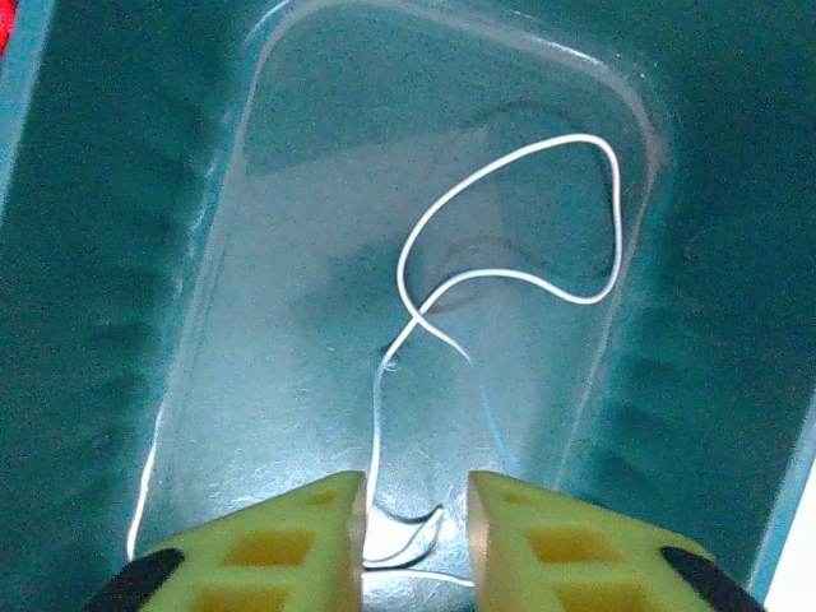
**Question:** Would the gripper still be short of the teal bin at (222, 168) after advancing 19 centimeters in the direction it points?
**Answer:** Nope

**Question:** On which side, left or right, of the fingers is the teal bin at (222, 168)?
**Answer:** Hmm, left.

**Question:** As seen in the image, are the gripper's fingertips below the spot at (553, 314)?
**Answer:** Yep.

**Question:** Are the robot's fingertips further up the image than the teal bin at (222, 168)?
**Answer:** Nope.

